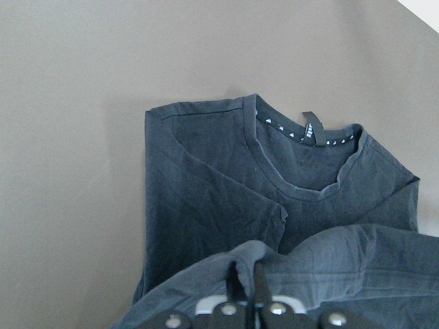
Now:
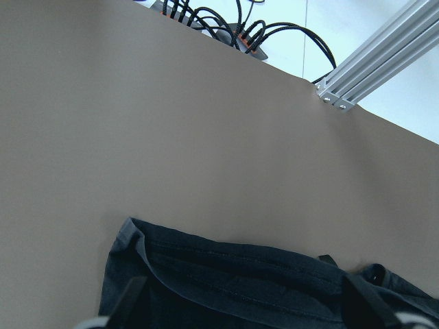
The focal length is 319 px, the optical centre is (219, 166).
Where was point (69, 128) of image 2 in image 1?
out of view
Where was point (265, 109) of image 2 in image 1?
out of view
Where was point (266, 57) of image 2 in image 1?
out of view
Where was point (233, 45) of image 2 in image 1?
out of view
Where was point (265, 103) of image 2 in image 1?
out of view
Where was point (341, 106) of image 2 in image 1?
out of view
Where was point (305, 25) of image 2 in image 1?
out of view
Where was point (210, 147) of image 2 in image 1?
out of view
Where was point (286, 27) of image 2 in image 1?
out of view
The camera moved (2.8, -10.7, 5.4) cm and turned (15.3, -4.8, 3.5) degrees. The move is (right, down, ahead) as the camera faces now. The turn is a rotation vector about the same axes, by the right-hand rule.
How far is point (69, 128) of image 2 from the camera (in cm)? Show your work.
Same point in image 1: out of view, so can't triangulate
Depth by eye ≈ 34.5 cm
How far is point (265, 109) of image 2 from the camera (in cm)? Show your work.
Same point in image 1: out of view, so can't triangulate
Depth by eye ≈ 47.9 cm
